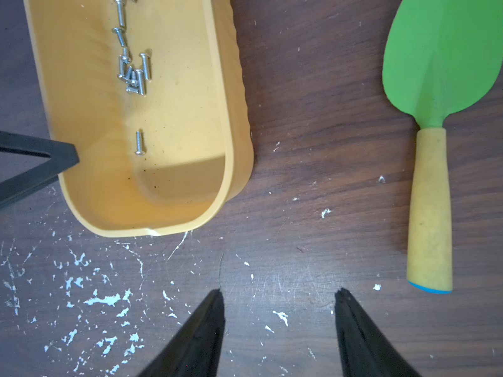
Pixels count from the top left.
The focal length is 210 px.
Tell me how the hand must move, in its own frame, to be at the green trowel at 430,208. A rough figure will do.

4 in to the right, 0 in up and 2 in forward

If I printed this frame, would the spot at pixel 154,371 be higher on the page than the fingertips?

no

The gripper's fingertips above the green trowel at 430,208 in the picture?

no

